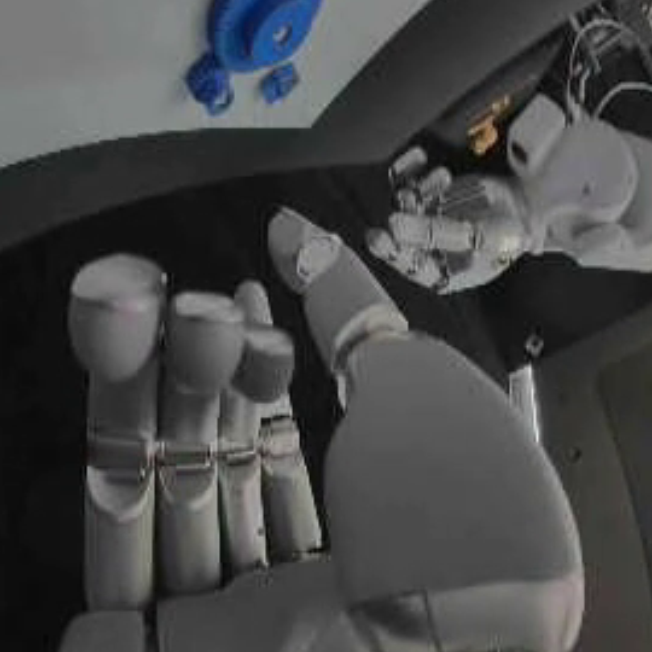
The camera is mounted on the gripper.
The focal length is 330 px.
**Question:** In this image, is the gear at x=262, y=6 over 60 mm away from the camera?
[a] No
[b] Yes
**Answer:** b

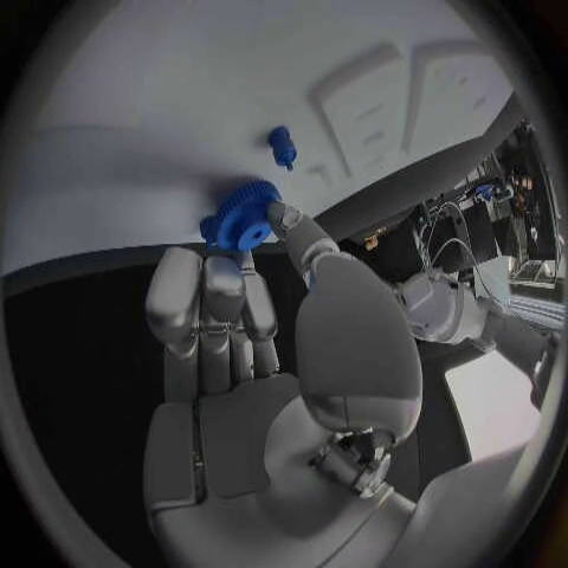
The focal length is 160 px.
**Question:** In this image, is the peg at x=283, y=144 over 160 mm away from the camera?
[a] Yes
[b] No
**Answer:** b

